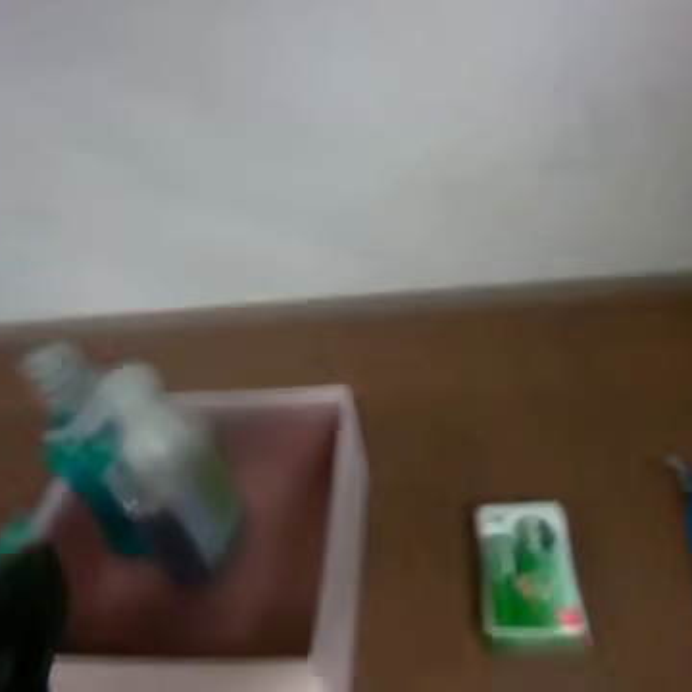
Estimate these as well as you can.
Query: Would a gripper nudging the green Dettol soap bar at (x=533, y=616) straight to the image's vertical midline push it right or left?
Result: left
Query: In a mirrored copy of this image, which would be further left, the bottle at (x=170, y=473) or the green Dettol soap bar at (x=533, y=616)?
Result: the green Dettol soap bar
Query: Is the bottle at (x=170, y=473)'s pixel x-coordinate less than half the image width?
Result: yes
